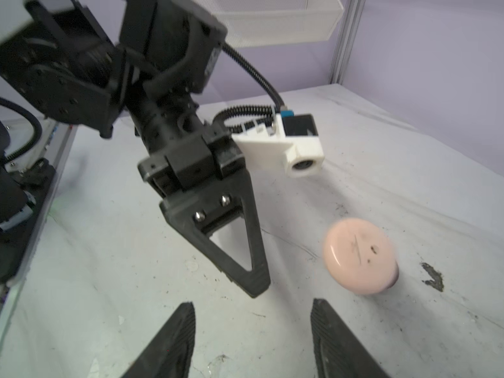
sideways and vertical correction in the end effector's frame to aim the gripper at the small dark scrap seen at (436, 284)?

20.8 cm right, 11.1 cm down

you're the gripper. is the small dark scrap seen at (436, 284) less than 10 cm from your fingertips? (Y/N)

N

